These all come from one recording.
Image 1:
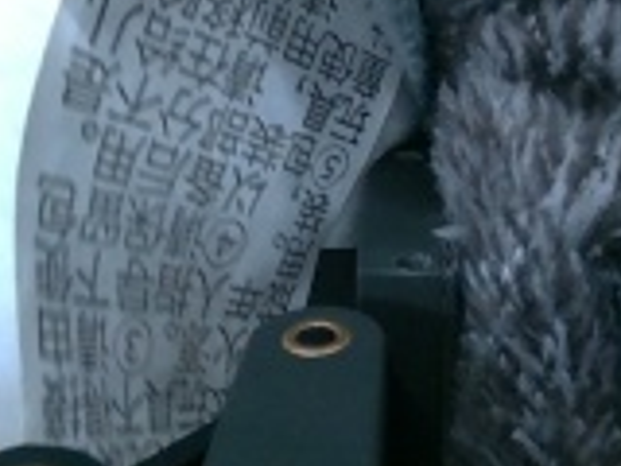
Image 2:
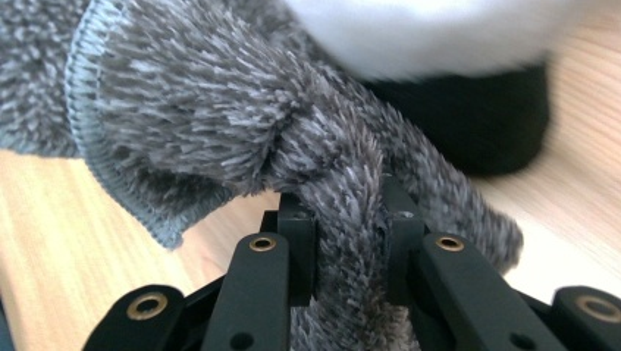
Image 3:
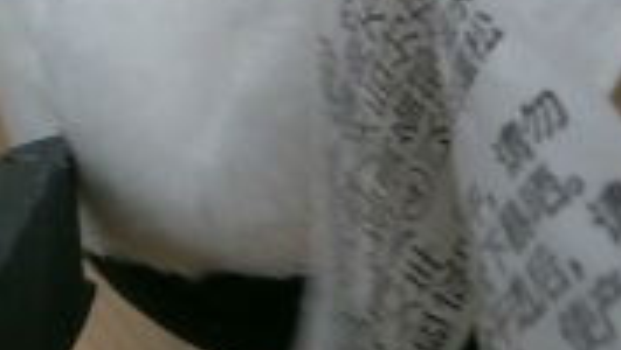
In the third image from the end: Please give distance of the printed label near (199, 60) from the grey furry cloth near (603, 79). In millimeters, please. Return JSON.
{"result_mm": 39}
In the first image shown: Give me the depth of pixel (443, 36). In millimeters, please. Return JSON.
{"result_mm": 80}
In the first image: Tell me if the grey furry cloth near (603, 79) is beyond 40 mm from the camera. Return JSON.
{"result": true}
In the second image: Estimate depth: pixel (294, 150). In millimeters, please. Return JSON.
{"result_mm": 78}
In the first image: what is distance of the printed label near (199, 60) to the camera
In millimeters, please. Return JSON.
{"result_mm": 84}
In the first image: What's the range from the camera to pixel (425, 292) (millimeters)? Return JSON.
{"result_mm": 77}
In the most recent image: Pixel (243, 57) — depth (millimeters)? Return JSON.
{"result_mm": 99}
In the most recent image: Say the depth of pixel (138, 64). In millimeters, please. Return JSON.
{"result_mm": 107}
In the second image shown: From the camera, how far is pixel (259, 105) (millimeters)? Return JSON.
{"result_mm": 73}
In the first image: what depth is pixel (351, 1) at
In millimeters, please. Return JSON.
{"result_mm": 80}
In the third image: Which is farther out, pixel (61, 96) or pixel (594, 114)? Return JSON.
{"result": "pixel (61, 96)"}
